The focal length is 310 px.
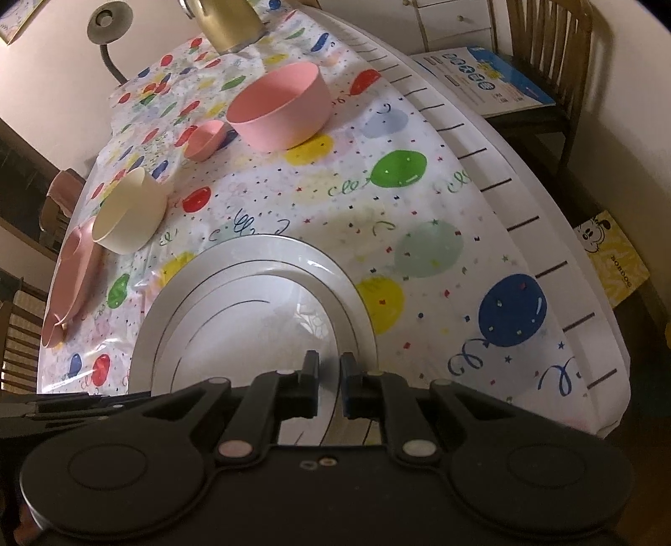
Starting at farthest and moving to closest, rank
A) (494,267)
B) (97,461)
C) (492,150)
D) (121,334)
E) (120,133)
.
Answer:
1. (120,133)
2. (121,334)
3. (492,150)
4. (494,267)
5. (97,461)

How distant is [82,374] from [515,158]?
1.729 ft

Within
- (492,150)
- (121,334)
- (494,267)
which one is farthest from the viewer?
(121,334)

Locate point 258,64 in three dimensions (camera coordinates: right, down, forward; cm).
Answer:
(-13.4, -41.6, 46.9)

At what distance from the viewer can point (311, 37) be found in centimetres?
44.0

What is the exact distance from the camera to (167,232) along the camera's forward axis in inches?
12.98

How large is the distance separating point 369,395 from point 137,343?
196 millimetres

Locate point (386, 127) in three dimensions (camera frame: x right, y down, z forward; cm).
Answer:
(5.3, -14.6, 25.9)

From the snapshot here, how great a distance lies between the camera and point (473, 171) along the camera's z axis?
0.210m

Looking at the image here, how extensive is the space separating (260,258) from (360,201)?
0.095 meters

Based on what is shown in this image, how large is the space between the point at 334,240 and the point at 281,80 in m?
0.227

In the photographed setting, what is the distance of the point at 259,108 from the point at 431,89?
19.4 centimetres

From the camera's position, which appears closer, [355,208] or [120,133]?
[355,208]

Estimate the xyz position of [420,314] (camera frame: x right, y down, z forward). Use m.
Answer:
(0.055, 0.018, 0.184)

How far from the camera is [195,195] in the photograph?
33.6cm

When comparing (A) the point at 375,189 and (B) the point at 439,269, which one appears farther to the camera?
(A) the point at 375,189

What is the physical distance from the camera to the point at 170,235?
0.324 m

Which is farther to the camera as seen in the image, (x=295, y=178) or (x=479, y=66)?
(x=479, y=66)

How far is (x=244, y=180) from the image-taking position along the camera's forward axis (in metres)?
0.311

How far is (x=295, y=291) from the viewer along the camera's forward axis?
178 millimetres

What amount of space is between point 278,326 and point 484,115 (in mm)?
711

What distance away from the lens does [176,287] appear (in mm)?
212

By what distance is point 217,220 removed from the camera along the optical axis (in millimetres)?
301
